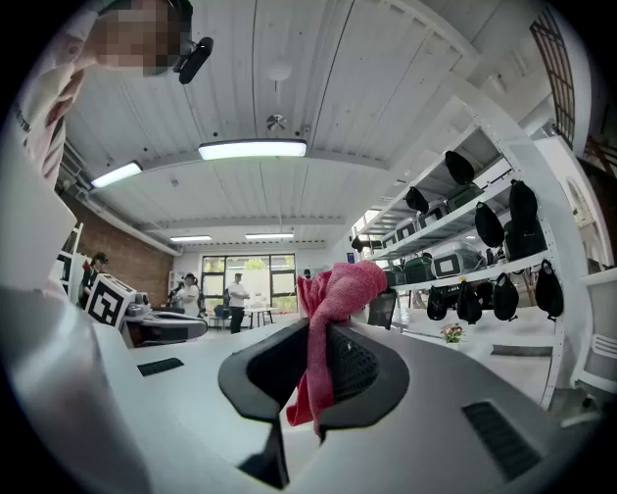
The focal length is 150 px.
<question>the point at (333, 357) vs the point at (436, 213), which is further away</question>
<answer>the point at (436, 213)</answer>
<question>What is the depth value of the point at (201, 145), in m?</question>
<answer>1.23 meters</answer>
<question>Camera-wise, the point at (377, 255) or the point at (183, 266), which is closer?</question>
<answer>the point at (377, 255)</answer>
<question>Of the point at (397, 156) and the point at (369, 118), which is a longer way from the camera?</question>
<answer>the point at (397, 156)</answer>
